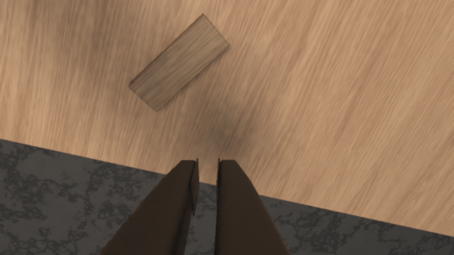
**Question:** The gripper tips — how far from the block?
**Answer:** Approx. 22.9 centimeters.

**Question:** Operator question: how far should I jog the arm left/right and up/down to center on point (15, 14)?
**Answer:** Left: 21.7 centimeters; up: 7.1 centimeters.

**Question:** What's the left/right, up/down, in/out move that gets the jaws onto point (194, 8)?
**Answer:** Left: 3.1 centimeters; up: 7.8 centimeters; forward: 24.7 centimeters.

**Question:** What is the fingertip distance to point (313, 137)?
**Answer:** Approx. 33.1 centimeters.

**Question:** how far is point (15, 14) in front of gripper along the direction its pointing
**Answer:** Approx. 21.6 centimeters.

